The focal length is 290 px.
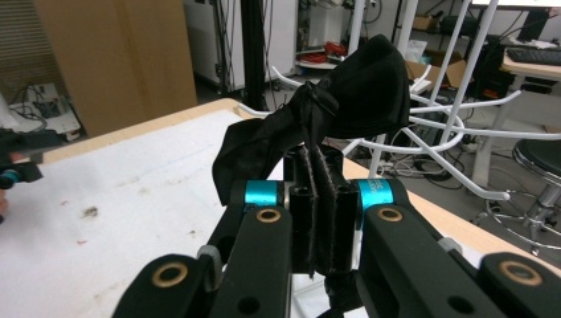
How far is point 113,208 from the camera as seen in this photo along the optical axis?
41.4 centimetres

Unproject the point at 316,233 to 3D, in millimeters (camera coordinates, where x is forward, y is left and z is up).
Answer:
(87, -11, -23)

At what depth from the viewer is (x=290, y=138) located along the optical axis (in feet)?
0.432

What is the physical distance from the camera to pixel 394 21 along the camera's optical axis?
299.3 centimetres

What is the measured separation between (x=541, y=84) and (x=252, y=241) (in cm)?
188.2

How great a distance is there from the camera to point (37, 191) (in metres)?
0.446

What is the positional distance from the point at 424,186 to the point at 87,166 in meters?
1.564

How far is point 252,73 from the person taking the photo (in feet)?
4.421

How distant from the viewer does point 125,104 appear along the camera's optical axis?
5.648 feet

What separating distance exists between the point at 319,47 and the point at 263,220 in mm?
3145

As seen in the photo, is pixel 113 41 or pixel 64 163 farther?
pixel 113 41

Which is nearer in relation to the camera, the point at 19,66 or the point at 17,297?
the point at 17,297

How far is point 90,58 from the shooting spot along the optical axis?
1.525 meters

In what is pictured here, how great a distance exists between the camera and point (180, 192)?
1.452 ft

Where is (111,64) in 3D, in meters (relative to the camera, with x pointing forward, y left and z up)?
(1.592, 0.938, 0.525)

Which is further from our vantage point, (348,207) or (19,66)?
(19,66)

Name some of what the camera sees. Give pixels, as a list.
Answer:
- bow tie (318,119)

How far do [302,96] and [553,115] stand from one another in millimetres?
1832
